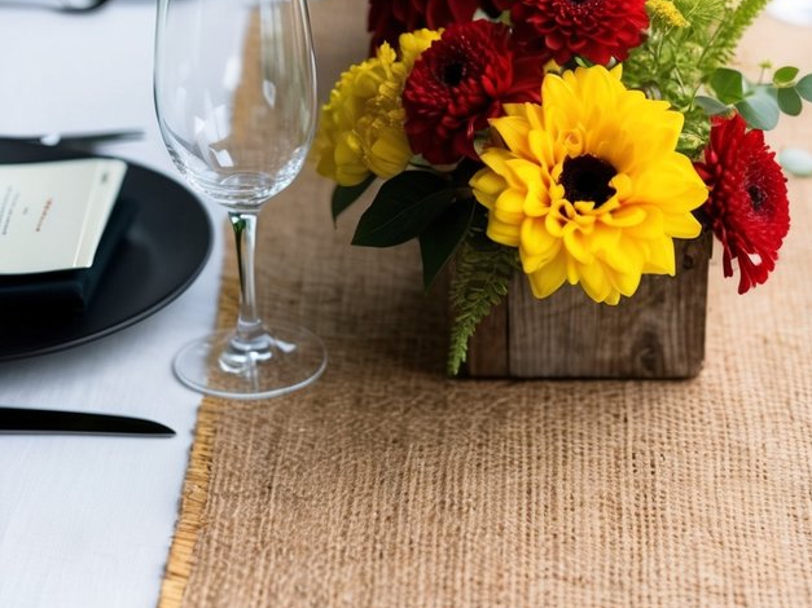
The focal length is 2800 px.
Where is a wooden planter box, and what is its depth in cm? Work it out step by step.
Position in the image: (600, 329)
Edge pixels: (468, 355), (707, 304)
Size in the image = √((707 - 468)² + (355 - 304)²) = 244 px
Physical size ≈ 12.1 cm
Depth = focal length · physical size / size in the image = 2800 · 12.1 / 244 = 138.9 cm
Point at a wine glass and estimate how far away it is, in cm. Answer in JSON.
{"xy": [238, 117], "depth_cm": 134.6}
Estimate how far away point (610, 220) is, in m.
1.301
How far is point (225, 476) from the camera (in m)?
1.343
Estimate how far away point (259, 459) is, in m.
1.354
